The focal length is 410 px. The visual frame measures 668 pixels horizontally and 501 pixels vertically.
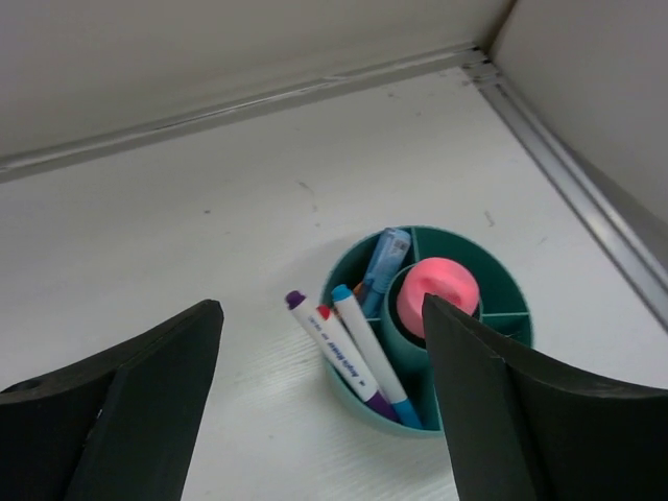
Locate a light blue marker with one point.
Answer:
(384, 263)

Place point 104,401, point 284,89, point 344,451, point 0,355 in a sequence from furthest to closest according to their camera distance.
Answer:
1. point 284,89
2. point 0,355
3. point 344,451
4. point 104,401

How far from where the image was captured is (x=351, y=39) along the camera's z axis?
517mm

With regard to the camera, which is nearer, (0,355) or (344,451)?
(344,451)

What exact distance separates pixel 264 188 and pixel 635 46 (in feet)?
1.336

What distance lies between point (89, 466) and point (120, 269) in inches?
14.39

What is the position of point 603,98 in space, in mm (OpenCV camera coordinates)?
(301, -174, 459)

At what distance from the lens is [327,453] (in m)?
0.326

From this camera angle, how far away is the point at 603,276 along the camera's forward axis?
1.339ft

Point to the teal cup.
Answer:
(460, 232)

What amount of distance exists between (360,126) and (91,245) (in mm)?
321

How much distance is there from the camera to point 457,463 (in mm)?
111

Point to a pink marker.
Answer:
[421,284]

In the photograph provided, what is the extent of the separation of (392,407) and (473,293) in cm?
10.9

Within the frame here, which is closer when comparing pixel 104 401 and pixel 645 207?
pixel 104 401

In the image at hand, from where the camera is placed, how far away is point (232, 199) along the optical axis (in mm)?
439

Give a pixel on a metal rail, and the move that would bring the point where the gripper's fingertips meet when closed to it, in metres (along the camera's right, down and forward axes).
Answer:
[585, 188], offset (0.298, -0.096, 0.331)

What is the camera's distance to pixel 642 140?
43.4cm

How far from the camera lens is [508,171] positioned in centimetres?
46.7

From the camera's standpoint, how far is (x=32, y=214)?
1.392 feet

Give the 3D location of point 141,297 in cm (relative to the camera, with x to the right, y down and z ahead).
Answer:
(-18.2, 4.2, 38.4)
